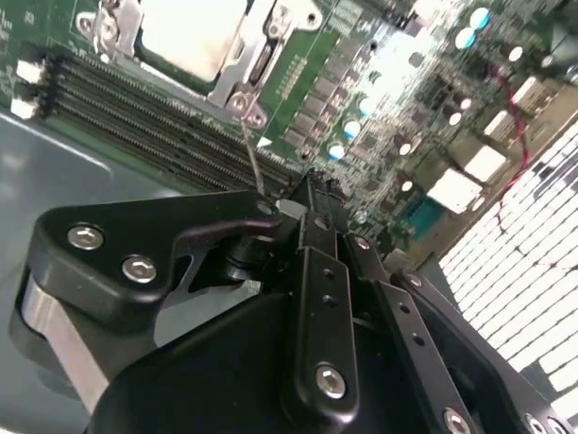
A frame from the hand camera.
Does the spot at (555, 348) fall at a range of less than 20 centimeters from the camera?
Yes
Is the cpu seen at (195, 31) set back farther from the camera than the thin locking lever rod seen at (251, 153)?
No
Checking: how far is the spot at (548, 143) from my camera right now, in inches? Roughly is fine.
6 inches
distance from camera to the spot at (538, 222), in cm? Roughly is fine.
15 centimeters
